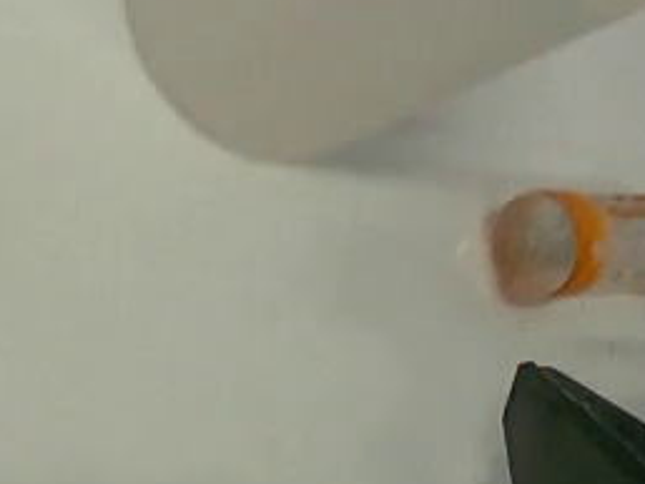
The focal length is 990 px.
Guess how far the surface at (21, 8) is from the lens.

0.456 meters.

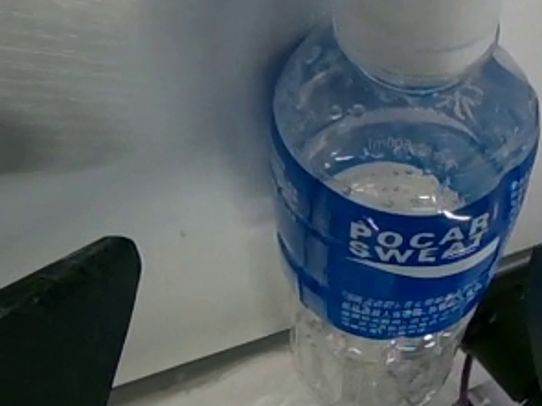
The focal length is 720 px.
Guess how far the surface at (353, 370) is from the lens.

0.222 meters.

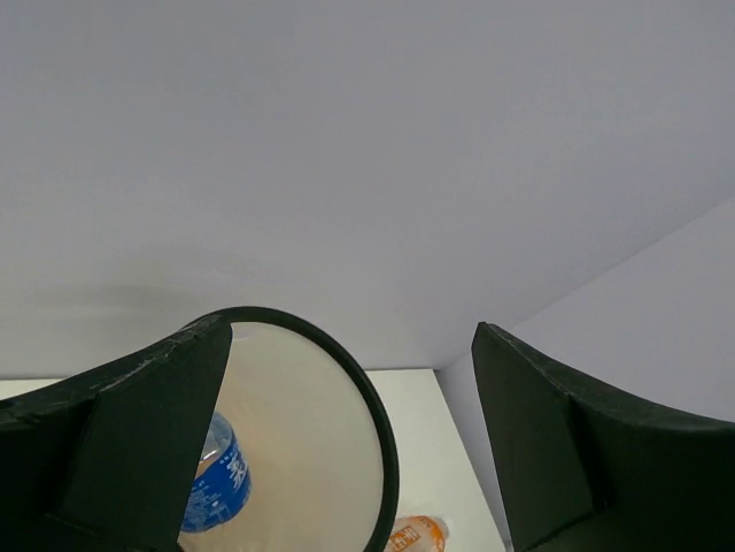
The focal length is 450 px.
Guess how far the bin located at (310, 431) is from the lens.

0.378 meters.

